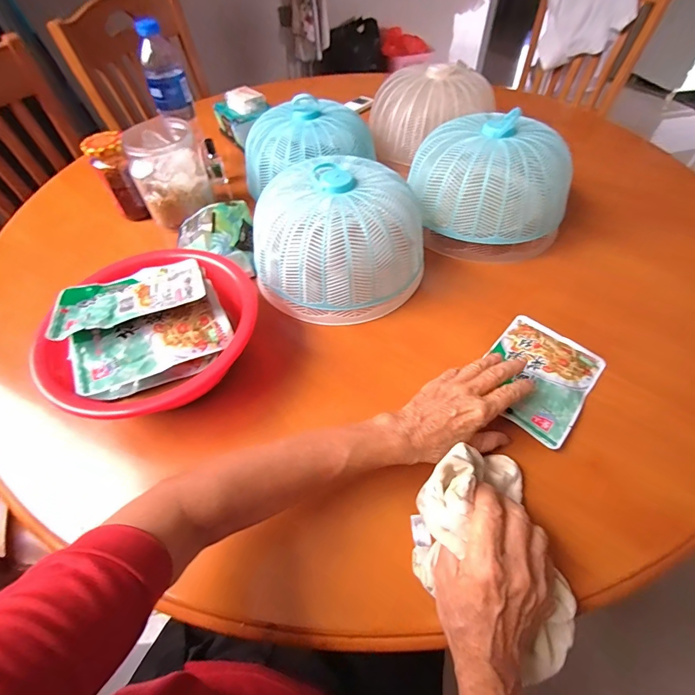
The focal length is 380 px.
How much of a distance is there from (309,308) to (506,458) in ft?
0.935

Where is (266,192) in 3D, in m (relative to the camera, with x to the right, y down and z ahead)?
(-0.107, -0.204, 0.493)

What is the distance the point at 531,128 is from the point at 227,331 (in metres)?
0.494

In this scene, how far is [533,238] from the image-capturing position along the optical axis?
0.534 metres

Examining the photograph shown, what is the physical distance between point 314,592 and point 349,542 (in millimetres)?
50

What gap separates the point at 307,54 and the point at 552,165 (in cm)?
241.2

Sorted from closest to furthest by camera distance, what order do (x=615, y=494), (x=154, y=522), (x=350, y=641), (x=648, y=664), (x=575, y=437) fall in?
(x=154, y=522) < (x=350, y=641) < (x=615, y=494) < (x=575, y=437) < (x=648, y=664)

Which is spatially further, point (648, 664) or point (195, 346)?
point (648, 664)

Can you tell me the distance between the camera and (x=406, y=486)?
0.362 metres

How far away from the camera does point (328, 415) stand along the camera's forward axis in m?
0.428

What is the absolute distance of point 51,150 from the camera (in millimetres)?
1059

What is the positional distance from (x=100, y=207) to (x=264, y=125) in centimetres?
36.3

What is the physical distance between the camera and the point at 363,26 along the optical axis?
2190mm

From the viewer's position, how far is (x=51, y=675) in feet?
0.578

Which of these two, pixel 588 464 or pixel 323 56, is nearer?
pixel 588 464

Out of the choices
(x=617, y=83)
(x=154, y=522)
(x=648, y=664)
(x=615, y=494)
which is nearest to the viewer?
(x=154, y=522)

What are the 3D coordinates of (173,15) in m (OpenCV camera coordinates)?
(-0.537, -1.024, 1.159)

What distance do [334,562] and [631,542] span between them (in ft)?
0.841

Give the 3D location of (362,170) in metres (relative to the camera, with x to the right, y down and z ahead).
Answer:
(0.020, -0.235, 0.497)

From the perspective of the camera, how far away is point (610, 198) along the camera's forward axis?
27.79 inches

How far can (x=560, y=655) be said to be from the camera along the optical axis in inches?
11.57

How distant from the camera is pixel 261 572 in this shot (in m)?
0.373
